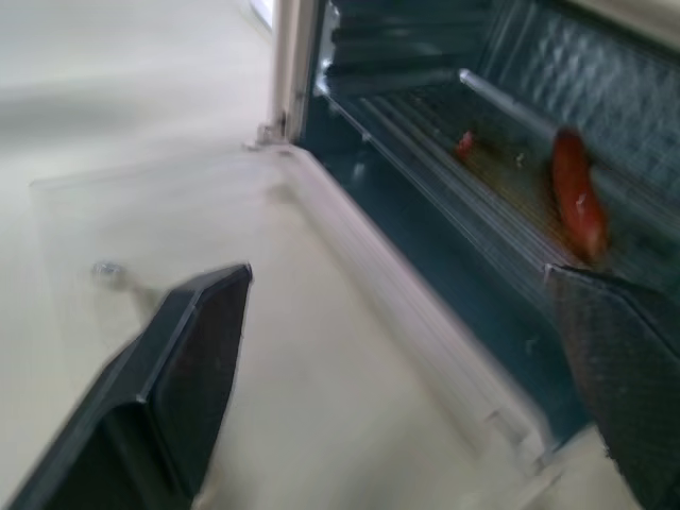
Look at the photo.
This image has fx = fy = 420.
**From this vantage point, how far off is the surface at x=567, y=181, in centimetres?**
Relative to the camera, the surface at x=567, y=181 sits at a depth of 25.5 cm.

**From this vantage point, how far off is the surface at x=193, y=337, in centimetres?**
Relative to the camera, the surface at x=193, y=337 sits at a depth of 6.9 cm.

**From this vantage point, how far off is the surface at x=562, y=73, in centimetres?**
Relative to the camera, the surface at x=562, y=73 sits at a depth of 32.7 cm.

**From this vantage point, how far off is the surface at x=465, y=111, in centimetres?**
Relative to the camera, the surface at x=465, y=111 sits at a depth of 32.0 cm.

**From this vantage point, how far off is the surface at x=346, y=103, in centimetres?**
Relative to the camera, the surface at x=346, y=103 sits at a depth of 29.4 cm.

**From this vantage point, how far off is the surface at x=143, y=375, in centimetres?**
Relative to the camera, the surface at x=143, y=375 sits at a depth of 6.0 cm.

